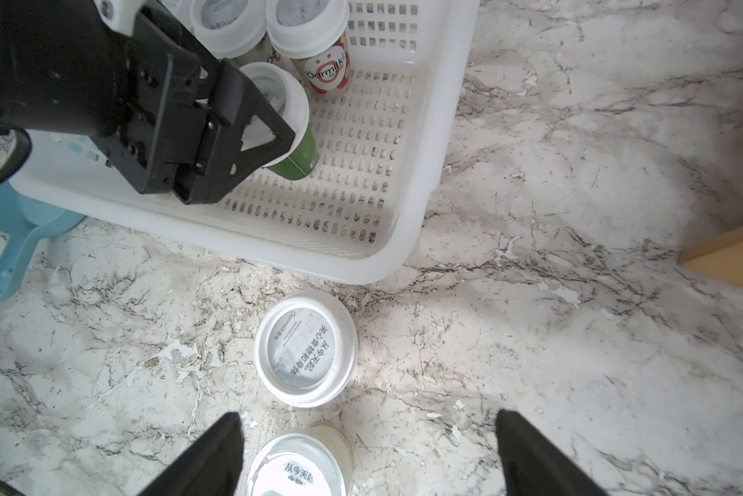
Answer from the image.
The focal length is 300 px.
Input: As pictured, is the white-rimmed cup at (305, 349) to the right or the left of the gripper fingers?
Output: left
Input: Vertical direction only, in the image: which way is the flat-lidded cup at (296, 482) from the white-rimmed cup at (305, 349), up or down?
Output: down
Input: Can you confirm whether the gripper is to the right of the flat-lidded cup at (296, 482)? True or false?
Output: True.
